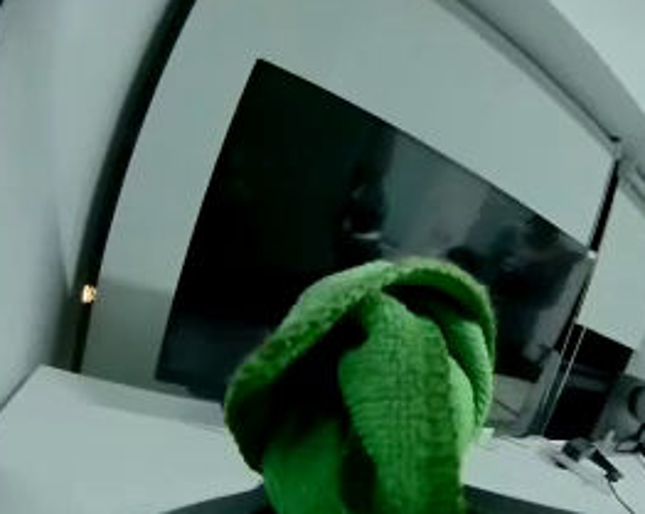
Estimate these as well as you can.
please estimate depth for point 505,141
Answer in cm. 88.6 cm
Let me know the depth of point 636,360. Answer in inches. 54.7 in
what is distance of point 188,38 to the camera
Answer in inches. 25.1 in
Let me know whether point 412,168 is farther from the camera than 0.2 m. Yes
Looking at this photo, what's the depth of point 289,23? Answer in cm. 68.6 cm
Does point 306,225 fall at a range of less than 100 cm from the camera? Yes
